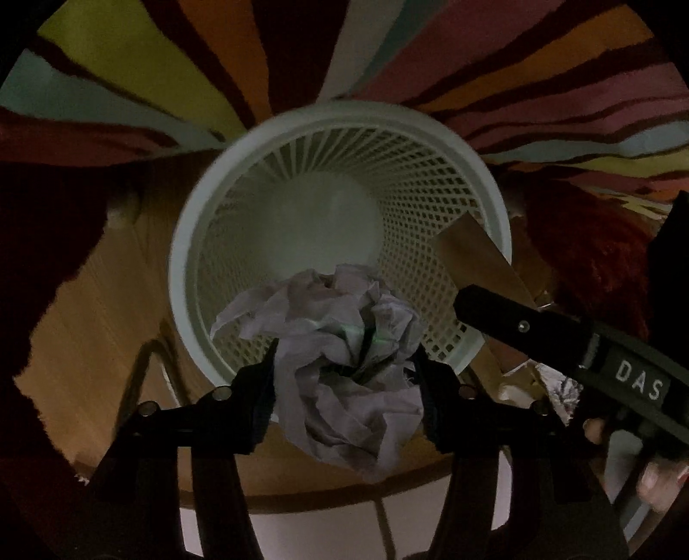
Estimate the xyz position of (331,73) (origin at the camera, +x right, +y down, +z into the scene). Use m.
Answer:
(-0.005, -0.082, 0.083)

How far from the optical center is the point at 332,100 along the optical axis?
0.370 ft

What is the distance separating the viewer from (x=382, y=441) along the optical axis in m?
0.084

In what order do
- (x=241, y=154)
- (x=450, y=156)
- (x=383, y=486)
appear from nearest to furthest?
(x=241, y=154) < (x=450, y=156) < (x=383, y=486)

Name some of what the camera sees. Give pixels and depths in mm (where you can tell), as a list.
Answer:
- red rug (594, 254)
- striped bedcover (181, 73)
- white mesh wastebasket (482, 207)
- crumpled paper ball (345, 371): 101 mm
- wooden floor (99, 302)

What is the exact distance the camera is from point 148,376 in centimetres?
39.0

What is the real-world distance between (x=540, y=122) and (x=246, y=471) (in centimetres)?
84.4

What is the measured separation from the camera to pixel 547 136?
111mm

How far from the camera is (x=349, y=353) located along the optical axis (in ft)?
0.316

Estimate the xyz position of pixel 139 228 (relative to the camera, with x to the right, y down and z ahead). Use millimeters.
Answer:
(-309, -78, 307)

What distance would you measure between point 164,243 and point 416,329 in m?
0.378

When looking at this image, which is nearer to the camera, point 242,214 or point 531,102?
point 531,102

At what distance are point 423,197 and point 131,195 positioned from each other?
0.380 m

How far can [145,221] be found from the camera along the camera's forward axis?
306mm

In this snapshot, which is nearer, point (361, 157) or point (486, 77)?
point (486, 77)

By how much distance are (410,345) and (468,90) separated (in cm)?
11.5

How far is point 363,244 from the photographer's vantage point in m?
0.355

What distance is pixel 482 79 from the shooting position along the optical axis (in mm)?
71
